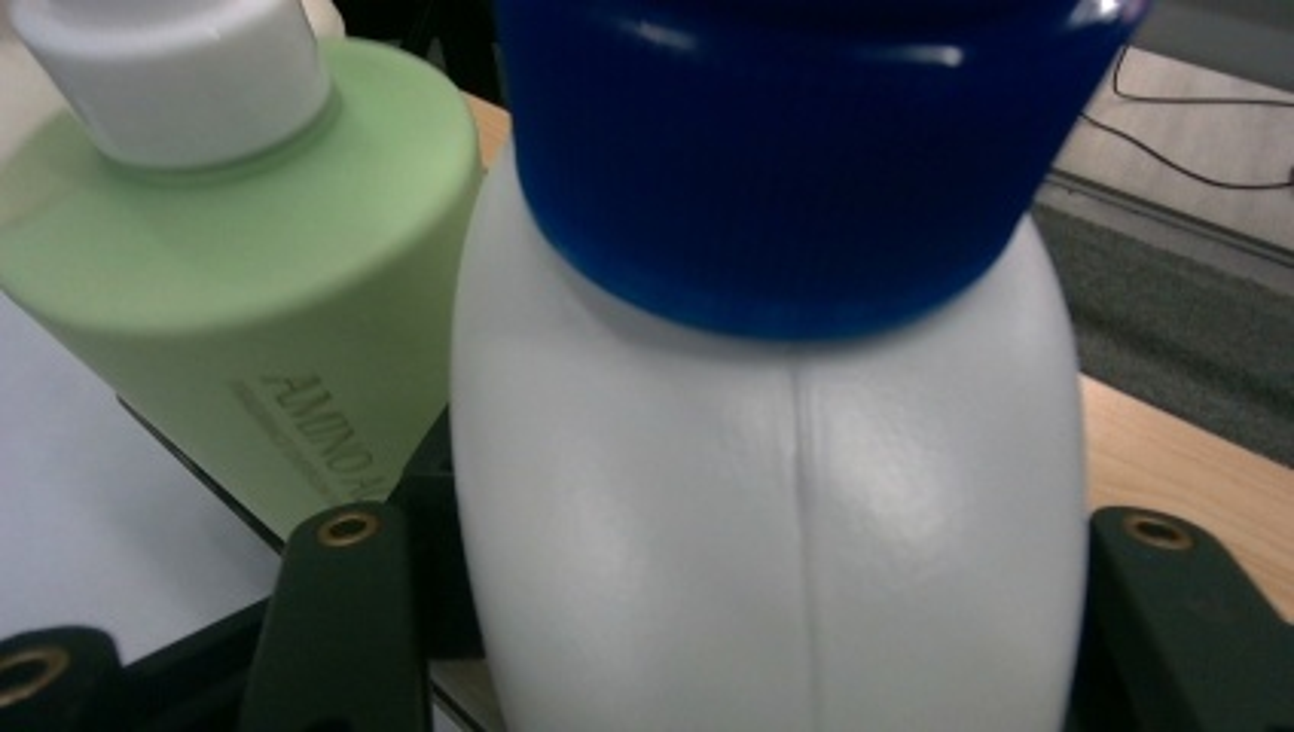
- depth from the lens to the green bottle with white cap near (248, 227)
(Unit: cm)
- The camera is 9.8 centimetres from the green bottle with white cap near (248, 227).
